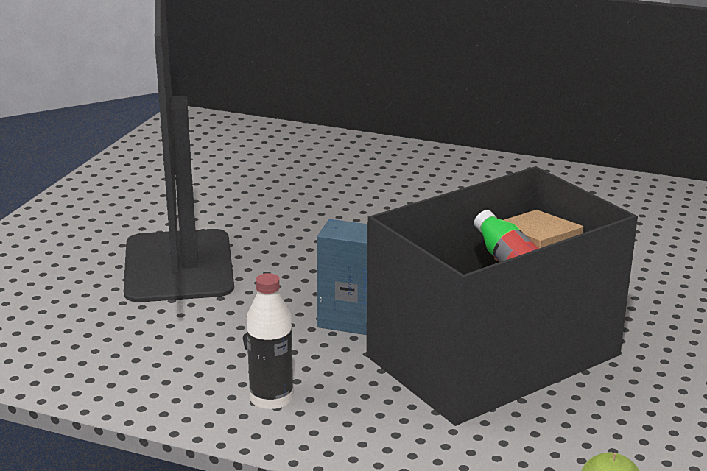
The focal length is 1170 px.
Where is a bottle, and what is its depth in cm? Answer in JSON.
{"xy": [269, 346], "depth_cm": 150.1}
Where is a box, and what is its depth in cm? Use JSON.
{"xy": [342, 276], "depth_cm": 167.6}
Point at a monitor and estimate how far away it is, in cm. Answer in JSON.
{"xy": [152, 249], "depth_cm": 192.6}
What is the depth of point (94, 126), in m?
4.202
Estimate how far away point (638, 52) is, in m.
2.143
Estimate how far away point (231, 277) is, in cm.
184.1
